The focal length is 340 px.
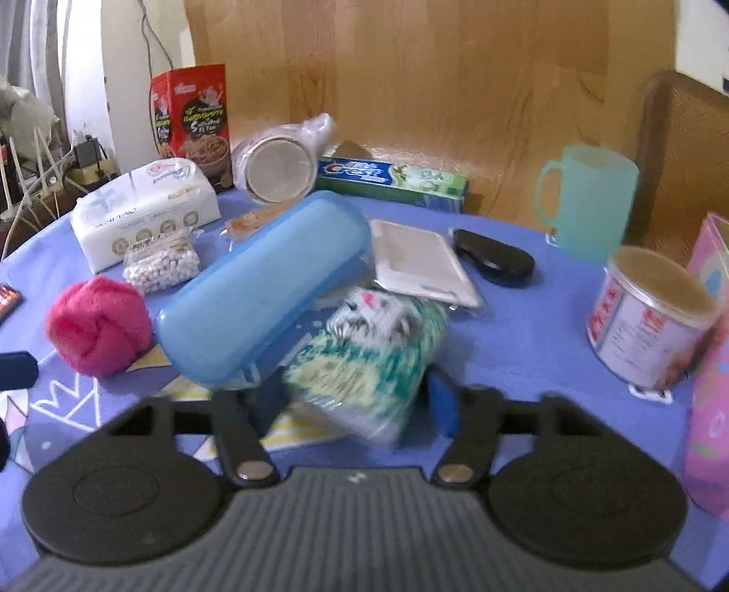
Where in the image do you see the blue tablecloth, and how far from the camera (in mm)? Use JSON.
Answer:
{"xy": [538, 328], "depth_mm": 185}

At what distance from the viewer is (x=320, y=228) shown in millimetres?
195

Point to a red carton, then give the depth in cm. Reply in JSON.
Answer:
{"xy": [196, 114], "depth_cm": 36.0}

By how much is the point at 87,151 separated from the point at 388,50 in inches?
23.85

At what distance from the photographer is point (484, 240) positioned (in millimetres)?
259

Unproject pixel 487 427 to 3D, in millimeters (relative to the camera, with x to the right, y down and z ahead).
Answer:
(31, 32, 71)

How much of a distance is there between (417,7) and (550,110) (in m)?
0.20

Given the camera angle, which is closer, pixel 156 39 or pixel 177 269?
pixel 177 269

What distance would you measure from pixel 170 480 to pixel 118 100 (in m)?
0.76

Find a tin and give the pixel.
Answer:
(647, 319)

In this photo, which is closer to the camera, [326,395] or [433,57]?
[326,395]

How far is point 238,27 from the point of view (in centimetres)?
40.6

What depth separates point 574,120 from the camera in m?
0.28

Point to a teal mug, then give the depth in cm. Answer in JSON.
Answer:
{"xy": [588, 201], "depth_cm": 24.3}

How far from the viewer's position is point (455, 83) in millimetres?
334

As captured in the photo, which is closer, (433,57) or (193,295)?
(193,295)

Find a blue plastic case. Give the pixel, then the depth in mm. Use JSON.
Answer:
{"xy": [264, 283], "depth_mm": 170}

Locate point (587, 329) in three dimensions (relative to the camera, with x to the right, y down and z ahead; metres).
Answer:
(0.150, 0.025, 0.180)

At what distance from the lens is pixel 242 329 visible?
15.6 centimetres

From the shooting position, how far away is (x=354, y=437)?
13.4cm

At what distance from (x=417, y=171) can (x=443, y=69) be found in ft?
0.45

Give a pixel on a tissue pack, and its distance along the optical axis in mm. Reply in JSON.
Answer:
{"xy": [146, 205], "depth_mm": 274}

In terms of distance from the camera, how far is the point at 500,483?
5.0cm
